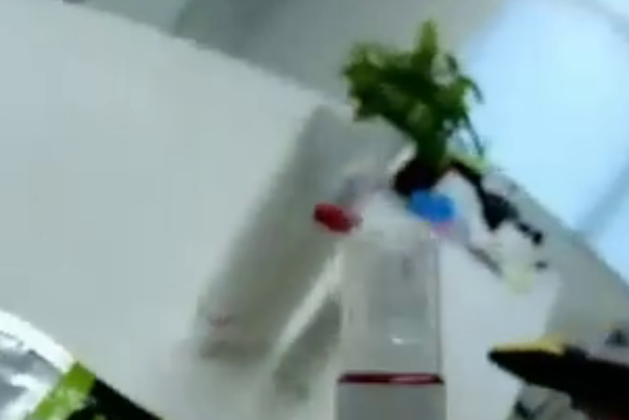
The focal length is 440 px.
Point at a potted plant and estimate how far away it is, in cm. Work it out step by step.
Location: (416, 90)
Edge pixels: (385, 47), (451, 164)
Size in the image = sqrt((451 - 385)**2 + (164 - 47)**2) = 134 px
Physical size ~ 33.1 cm
Depth = focal length * physical size / size in the image = 440 * 33.1 / 134 = 108.7 cm
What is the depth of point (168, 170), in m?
0.464
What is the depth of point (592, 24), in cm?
196.2
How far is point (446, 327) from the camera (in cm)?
60.3
